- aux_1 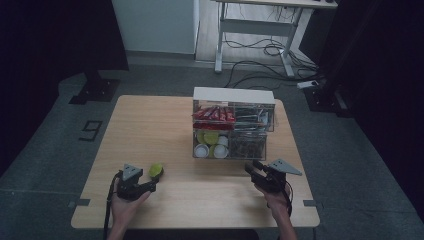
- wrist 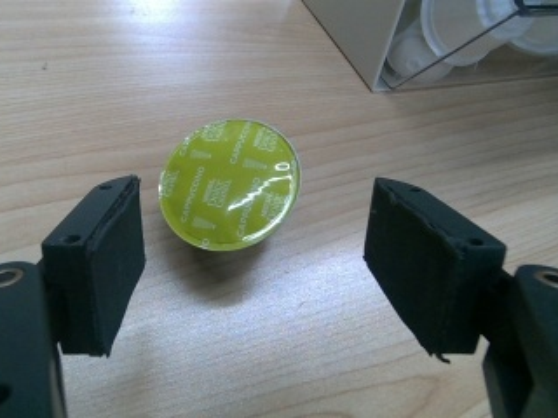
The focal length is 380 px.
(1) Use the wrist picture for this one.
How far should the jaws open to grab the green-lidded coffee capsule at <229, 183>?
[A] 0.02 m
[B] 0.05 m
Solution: B
